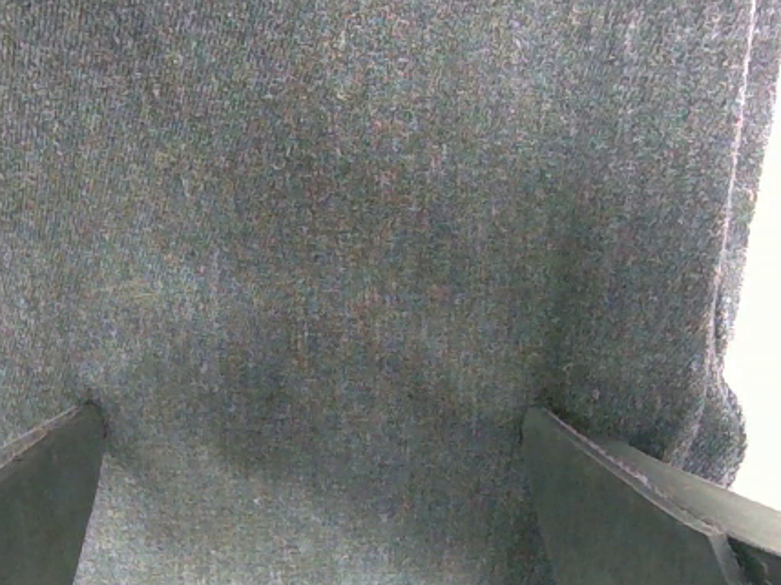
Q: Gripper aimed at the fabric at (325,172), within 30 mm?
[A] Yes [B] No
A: B
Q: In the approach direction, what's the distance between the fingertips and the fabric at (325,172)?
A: 1.9 cm
